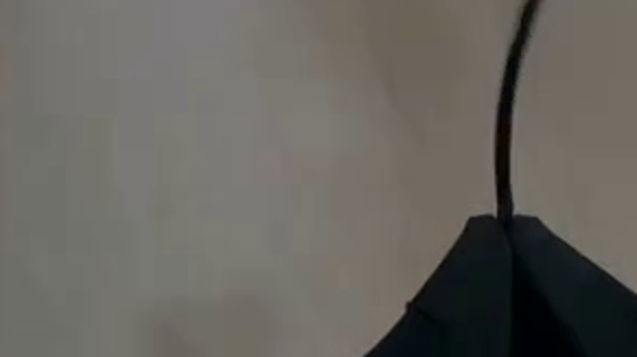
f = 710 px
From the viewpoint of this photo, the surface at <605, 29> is 22 centimeters away.
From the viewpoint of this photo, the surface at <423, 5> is 24 centimeters away.
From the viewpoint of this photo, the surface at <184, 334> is 22 centimeters away.
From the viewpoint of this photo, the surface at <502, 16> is 23 centimeters away.
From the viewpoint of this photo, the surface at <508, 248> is 9 centimeters away.
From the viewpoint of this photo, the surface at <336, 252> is 22 centimeters away.
